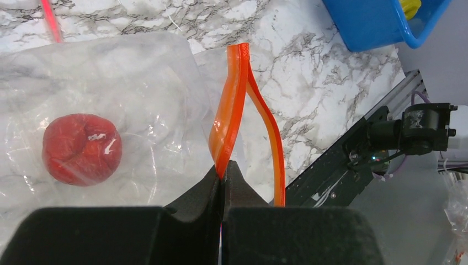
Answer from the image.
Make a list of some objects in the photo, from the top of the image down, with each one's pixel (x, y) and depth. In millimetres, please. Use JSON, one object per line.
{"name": "blue plastic bin", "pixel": [362, 25], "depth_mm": 459}
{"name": "red tomato", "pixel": [80, 149], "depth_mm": 223}

